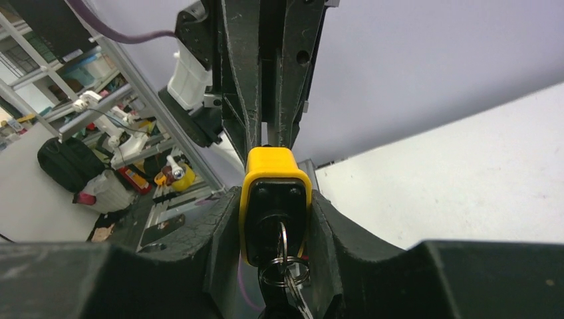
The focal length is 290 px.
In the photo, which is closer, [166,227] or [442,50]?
[442,50]

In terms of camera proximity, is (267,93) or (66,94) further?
(66,94)

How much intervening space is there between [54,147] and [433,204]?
2.587 meters

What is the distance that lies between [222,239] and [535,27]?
0.919m

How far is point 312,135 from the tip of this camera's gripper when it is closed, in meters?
0.687

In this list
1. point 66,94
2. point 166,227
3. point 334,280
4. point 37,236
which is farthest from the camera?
point 66,94

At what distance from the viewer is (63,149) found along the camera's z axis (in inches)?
85.77

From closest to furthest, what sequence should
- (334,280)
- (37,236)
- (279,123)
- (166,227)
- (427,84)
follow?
(334,280) < (279,123) < (427,84) < (166,227) < (37,236)

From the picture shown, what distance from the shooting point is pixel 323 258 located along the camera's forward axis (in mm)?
91

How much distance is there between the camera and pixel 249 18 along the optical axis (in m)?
0.155

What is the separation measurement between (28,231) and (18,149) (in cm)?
61.3

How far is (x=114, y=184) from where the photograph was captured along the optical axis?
2453 mm

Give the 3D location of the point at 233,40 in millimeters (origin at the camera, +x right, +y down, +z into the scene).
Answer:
(-25, -65, 156)

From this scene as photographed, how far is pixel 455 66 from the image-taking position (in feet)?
2.368

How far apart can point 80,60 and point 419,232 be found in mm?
3018

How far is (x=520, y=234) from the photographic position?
1.671 feet

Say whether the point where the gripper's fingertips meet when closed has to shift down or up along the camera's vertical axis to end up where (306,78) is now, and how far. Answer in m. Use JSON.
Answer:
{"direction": "up", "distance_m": 0.071}

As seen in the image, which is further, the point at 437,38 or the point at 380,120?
the point at 380,120

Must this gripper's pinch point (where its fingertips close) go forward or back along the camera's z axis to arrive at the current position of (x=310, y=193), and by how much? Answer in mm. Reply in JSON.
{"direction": "back", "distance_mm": 32}

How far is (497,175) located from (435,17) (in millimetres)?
375

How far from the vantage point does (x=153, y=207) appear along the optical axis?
3.353ft

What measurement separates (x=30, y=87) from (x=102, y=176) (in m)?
0.944

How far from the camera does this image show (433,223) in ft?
1.924

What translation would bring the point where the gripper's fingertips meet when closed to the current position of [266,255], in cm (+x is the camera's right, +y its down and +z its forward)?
(-0.3, 2.1, -3.2)

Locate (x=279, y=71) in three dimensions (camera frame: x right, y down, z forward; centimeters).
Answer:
(0.0, -4.9, 16.2)

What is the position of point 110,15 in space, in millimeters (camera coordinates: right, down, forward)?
(-350, -296, 588)

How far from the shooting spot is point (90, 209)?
8.244ft
